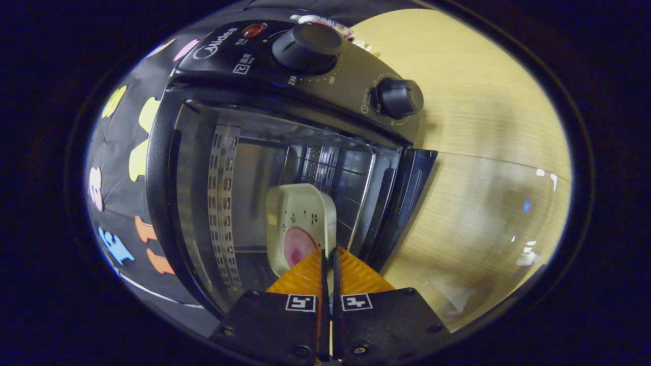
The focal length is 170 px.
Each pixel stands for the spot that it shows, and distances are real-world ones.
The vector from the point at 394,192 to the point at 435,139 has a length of 2.9 inches.
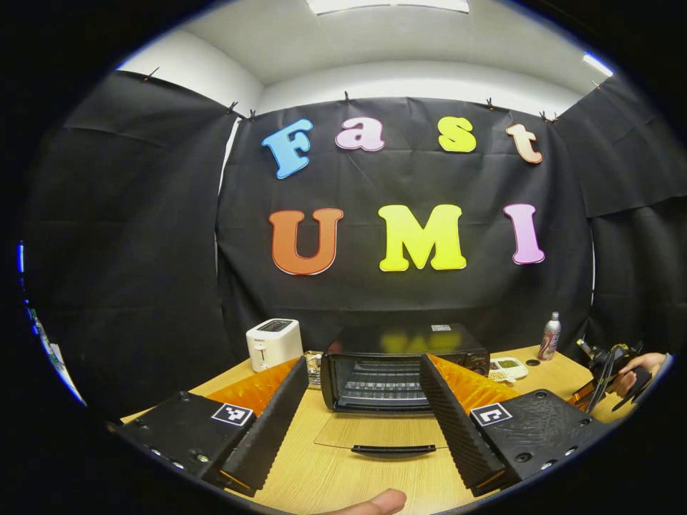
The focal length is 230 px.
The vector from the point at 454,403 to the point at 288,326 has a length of 24.3 inches.
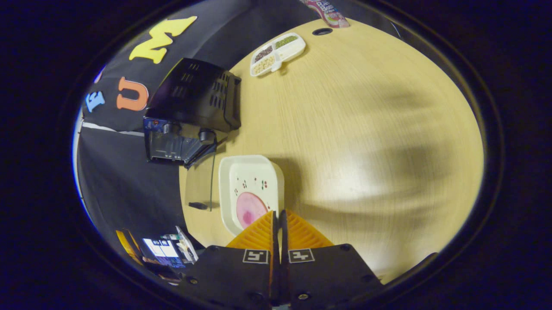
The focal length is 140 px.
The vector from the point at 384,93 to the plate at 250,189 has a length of 9.3 inches.
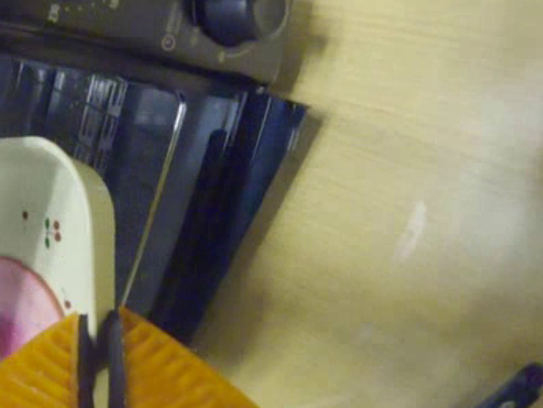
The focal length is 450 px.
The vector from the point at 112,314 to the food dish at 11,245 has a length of 2.7 inches.
